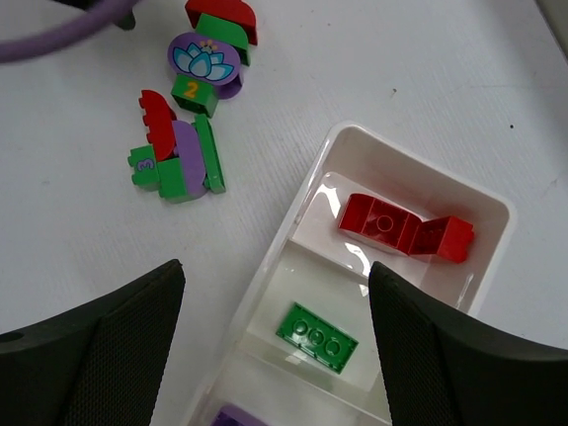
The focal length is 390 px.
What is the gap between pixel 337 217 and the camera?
0.347m

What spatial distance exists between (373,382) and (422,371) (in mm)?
271

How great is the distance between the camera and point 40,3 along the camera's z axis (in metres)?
0.369

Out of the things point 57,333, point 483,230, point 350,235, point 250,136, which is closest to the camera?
point 57,333

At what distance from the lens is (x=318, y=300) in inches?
13.31

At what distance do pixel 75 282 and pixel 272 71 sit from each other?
0.855 feet

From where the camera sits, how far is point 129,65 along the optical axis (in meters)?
0.364

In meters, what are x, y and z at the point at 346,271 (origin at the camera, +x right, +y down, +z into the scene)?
(0.054, 0.051, 0.337)

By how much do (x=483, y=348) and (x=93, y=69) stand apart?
39.5cm

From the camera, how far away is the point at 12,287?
1.116 ft

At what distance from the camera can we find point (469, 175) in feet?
1.173

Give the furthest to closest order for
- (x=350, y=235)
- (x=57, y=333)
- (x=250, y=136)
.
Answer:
(x=250, y=136) → (x=350, y=235) → (x=57, y=333)

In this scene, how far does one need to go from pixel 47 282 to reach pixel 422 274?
33.3 cm

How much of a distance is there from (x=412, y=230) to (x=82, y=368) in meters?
0.274

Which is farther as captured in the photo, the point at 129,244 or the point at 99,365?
the point at 129,244

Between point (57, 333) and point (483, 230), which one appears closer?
point (57, 333)

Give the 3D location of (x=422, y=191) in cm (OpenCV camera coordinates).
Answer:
(10.9, -1.7, 30.3)

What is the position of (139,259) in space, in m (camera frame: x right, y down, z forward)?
(-0.128, 0.041, 0.345)

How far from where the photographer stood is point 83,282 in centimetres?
34.2

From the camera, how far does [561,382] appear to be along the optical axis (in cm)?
4.5

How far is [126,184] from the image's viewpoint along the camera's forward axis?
1.154 ft

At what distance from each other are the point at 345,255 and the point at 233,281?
102 mm

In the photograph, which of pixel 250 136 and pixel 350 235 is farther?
pixel 250 136
